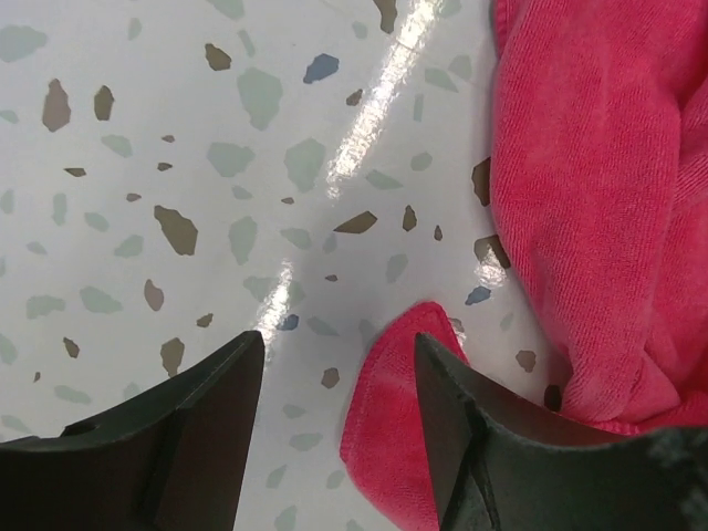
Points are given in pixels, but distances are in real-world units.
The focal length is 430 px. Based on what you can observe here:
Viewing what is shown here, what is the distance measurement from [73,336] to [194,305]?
0.060 meters

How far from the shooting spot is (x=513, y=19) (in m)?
0.164

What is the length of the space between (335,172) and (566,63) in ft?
0.321

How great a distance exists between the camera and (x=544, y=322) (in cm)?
17.7

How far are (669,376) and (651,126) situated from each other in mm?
104

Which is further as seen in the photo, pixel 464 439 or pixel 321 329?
pixel 321 329

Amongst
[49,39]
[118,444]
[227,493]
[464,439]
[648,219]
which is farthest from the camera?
[49,39]

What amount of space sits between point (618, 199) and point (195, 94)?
174 millimetres

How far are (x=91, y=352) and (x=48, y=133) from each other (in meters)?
0.099

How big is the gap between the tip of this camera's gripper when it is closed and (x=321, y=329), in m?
0.047

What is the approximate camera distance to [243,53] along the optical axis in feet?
0.574

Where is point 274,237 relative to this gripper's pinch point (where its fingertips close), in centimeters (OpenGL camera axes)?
(-2.9, 3.8, -3.9)

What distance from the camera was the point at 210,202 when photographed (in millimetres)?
186

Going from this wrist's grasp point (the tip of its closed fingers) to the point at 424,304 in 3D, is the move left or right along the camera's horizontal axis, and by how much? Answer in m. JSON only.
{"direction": "right", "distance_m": 0.036}

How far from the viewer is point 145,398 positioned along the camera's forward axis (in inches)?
3.44

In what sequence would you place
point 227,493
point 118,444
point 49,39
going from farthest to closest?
point 49,39 → point 227,493 → point 118,444

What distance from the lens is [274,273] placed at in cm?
19.0

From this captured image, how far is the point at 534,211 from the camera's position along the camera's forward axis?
166mm

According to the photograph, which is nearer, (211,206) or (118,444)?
(118,444)

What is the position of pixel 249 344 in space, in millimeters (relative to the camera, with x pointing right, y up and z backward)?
(-33, -22, -128)

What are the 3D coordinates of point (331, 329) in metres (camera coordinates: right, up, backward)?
(-0.013, -0.027, -0.194)

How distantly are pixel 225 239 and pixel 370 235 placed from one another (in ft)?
0.208

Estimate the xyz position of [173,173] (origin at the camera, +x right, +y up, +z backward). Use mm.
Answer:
(-81, 41, -184)

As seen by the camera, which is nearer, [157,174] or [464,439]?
[464,439]

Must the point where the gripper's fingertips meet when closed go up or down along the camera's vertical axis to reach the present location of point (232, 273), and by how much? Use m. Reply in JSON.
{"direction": "up", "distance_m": 0.022}

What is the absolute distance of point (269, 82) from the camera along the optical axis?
177 millimetres

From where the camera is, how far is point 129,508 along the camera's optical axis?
0.061 m
